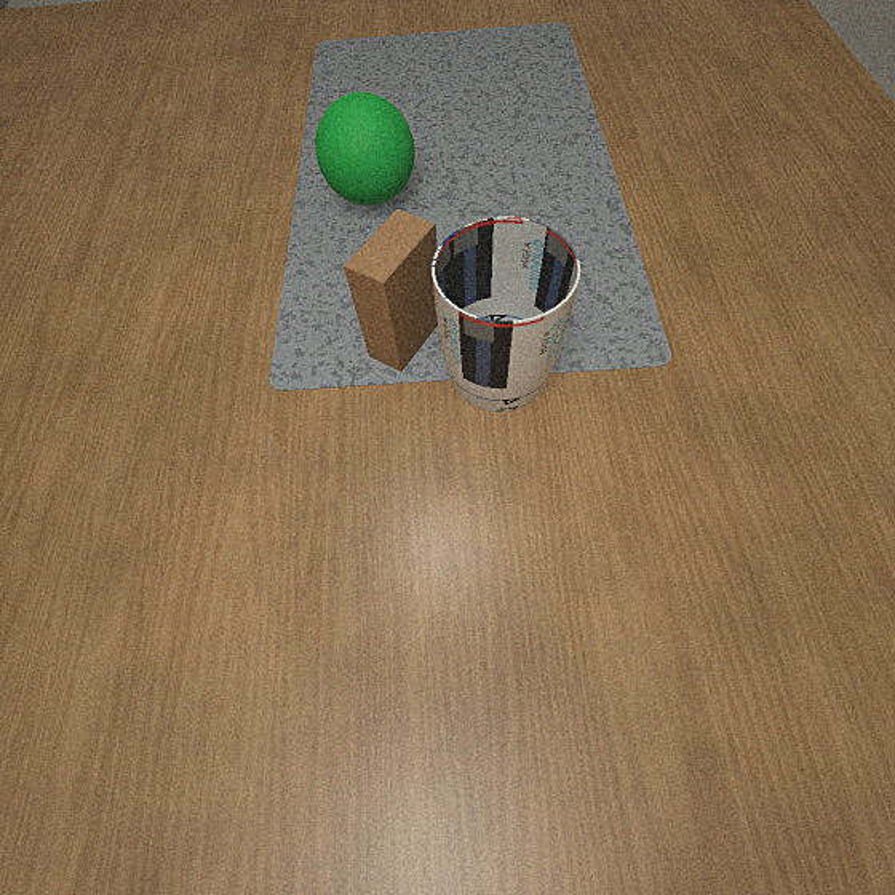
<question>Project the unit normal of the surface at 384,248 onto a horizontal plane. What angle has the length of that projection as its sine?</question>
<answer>0°.</answer>
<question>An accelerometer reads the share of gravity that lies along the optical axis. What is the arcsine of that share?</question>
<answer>62°.</answer>
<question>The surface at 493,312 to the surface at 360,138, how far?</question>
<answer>6 inches.</answer>
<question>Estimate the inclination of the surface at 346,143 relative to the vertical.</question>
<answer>40°.</answer>
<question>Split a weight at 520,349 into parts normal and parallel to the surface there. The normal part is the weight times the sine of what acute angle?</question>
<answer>1°.</answer>
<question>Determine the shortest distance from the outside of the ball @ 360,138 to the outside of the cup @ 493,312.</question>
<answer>5 inches.</answer>
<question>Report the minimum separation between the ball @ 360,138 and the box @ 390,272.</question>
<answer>3 inches.</answer>
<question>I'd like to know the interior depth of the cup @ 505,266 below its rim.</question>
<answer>3 inches.</answer>
